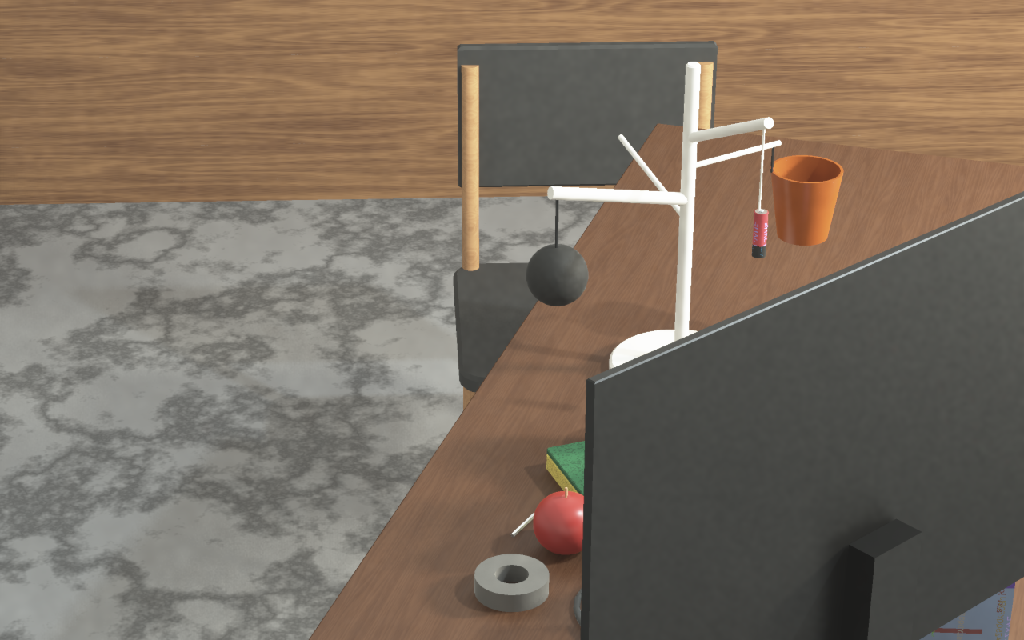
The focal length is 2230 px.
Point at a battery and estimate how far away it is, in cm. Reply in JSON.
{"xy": [759, 234], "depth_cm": 227.7}
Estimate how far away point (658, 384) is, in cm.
144.4
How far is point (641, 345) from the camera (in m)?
2.532
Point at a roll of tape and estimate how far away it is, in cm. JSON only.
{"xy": [510, 593], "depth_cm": 207.0}
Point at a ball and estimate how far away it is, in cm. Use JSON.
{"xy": [557, 275], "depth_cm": 234.6}
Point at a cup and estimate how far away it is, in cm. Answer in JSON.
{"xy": [805, 198], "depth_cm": 242.7}
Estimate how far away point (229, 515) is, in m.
3.910
